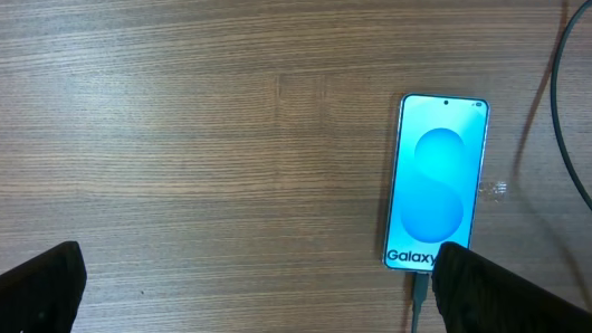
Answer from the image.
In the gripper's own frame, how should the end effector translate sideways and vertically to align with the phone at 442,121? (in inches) Right by 5.6 inches, down by 1.8 inches.
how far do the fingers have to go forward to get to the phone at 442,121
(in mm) 190 millimetres.
